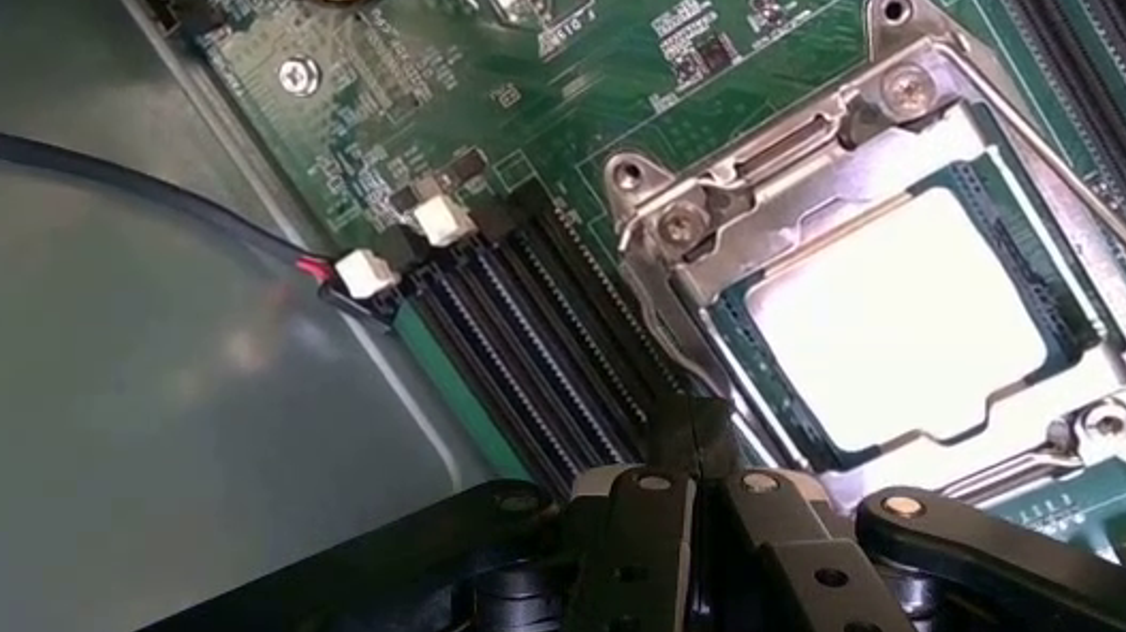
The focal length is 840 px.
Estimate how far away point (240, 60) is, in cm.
17.4
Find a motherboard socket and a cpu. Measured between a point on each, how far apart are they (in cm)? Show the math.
Motherboard socket: at (902, 265), depth: about 14.8 cm
Cpu: at (913, 321), depth: about 15.0 cm
Gap in the image plane: about 1.0 cm
Depth gap = 15.0 - 14.8 = 0.2 cm
Straight-line distance = sqrt(gap in the image plane^2 + depth gap^2) = sqrt(1.0^2 + 0.2^2) = 1.0 cm
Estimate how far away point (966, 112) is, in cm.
13.9
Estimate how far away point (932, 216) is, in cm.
14.5
